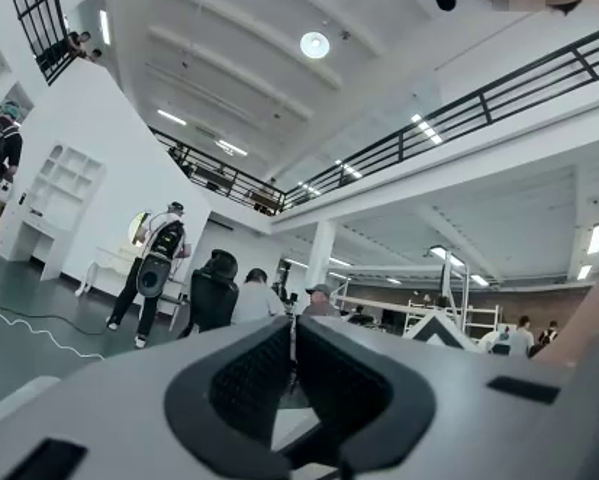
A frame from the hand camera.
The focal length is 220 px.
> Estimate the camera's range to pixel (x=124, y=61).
11.8 feet
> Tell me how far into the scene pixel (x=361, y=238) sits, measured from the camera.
15.5 feet
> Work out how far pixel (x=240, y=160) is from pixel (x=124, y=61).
18.2 feet
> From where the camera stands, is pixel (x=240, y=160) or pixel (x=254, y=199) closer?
pixel (x=254, y=199)
